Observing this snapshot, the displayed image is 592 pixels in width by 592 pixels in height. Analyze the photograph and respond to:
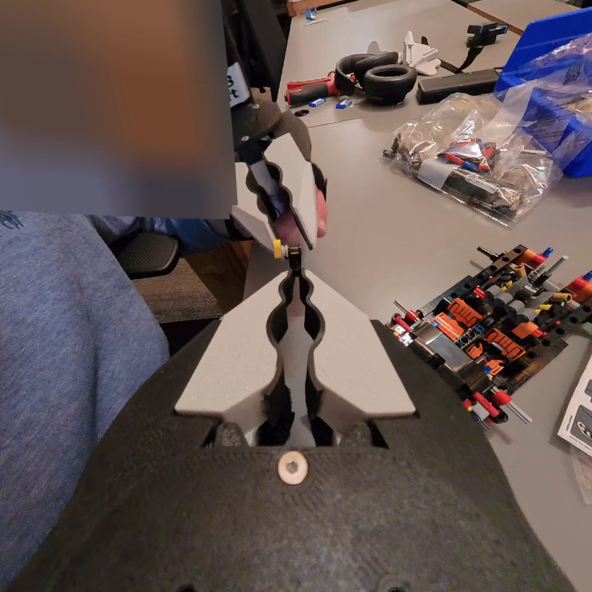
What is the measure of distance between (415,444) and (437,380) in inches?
0.87

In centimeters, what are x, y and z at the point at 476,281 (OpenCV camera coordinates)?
(15.9, -1.2, 21.9)

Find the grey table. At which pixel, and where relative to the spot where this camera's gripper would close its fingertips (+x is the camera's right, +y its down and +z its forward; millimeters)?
[384, 240], offset (106, -52, 147)

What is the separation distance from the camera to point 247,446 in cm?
5.3

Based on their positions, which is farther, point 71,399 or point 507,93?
point 507,93

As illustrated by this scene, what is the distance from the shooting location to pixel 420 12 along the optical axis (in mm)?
846

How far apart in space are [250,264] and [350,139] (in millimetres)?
313

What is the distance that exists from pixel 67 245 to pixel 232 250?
1.418 ft

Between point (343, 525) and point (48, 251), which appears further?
point (48, 251)

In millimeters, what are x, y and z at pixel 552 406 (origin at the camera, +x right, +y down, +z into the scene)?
(188, 81, 182)

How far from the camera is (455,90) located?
448mm

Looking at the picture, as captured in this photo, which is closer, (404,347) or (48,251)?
(404,347)

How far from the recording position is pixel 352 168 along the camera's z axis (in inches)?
15.50

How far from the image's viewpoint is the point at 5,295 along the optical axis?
166 mm

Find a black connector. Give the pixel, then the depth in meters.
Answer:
(295, 256), 0.149 meters

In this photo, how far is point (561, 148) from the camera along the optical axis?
0.284 m

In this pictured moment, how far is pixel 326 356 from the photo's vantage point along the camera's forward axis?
79 millimetres

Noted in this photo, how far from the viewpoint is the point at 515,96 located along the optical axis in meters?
0.340

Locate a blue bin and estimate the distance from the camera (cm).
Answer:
[561, 80], 28.9 cm

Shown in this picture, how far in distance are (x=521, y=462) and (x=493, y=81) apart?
587 millimetres
